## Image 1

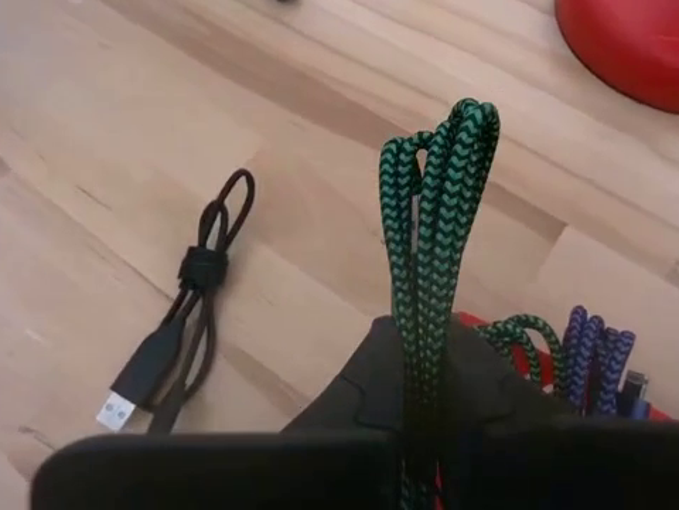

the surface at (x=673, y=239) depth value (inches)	8.1
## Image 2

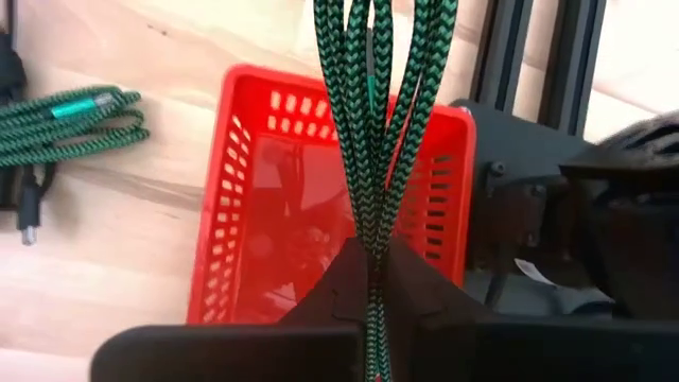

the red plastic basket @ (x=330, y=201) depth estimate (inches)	7.8
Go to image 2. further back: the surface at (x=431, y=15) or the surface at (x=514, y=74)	surface at (x=514, y=74)
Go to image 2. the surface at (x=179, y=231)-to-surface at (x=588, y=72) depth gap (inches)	1.5
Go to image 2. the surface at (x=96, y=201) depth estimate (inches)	6.9
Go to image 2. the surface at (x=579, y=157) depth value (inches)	4.9
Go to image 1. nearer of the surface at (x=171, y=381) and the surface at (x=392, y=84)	surface at (x=171, y=381)
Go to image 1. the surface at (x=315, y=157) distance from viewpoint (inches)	9.4
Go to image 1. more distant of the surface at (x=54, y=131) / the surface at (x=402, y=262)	surface at (x=54, y=131)
